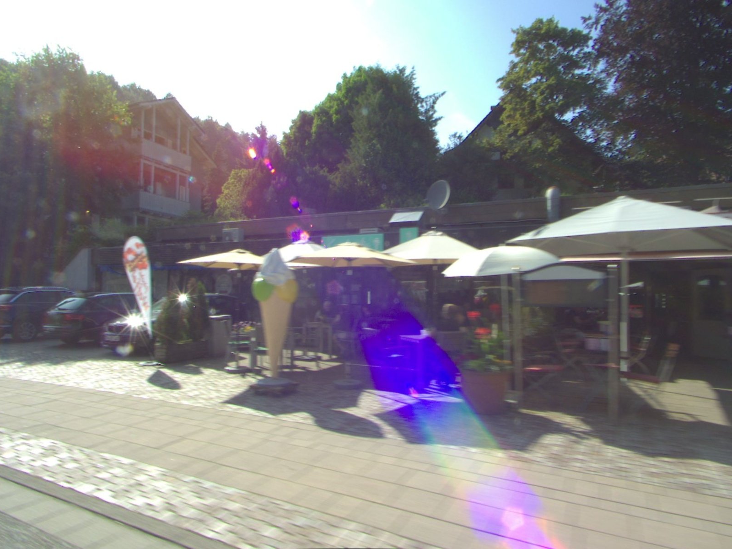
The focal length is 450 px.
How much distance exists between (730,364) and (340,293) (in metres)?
10.7

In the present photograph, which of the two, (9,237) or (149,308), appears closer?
(149,308)

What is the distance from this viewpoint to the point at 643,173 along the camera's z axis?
30.7 m

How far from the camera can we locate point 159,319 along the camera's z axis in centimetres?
939

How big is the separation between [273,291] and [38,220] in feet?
72.4

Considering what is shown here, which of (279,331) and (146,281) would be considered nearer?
(279,331)

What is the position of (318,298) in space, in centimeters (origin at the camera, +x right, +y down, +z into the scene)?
(-155, 73, 1435)

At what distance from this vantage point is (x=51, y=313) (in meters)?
11.7

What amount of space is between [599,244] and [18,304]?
585 inches

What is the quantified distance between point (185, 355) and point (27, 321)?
6.75m

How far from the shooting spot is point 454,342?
688 cm

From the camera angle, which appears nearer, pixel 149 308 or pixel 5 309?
pixel 149 308

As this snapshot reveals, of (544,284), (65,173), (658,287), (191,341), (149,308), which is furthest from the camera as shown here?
(65,173)

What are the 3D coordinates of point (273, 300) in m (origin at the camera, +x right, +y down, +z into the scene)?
(-1.34, 0.37, 6.48)

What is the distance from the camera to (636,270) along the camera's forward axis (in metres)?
12.0

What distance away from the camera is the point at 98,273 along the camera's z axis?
1804 cm

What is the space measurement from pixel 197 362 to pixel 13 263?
19.8m

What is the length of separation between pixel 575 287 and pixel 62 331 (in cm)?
1191

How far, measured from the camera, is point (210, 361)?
9.43m

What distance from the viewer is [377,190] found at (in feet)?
95.1

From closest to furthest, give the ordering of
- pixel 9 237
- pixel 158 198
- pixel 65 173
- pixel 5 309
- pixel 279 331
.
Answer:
pixel 279 331 < pixel 5 309 < pixel 65 173 < pixel 9 237 < pixel 158 198

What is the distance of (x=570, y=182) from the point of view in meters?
38.2

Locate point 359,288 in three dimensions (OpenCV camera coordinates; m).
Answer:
(-0.23, 0.47, 15.55)
